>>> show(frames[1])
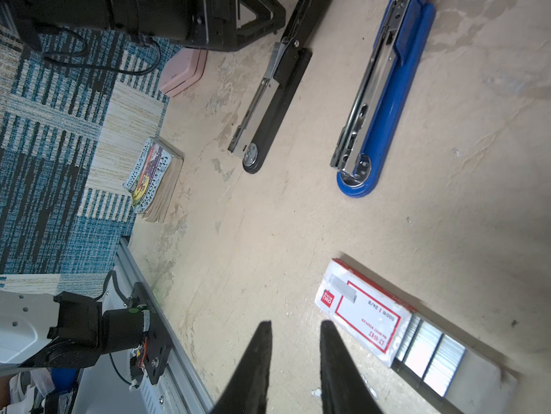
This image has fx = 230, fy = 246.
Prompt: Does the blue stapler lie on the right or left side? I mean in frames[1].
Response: right

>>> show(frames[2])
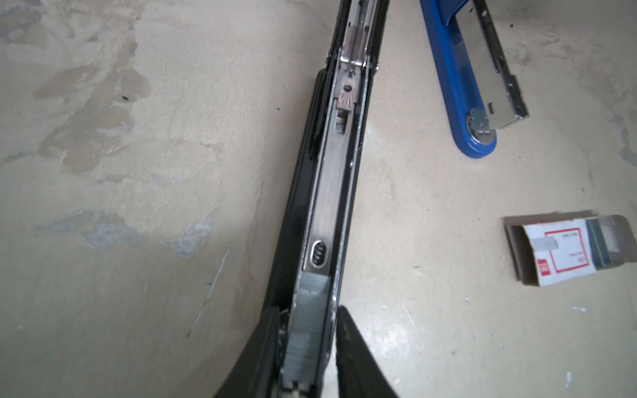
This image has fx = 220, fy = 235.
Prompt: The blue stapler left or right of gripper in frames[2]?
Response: right

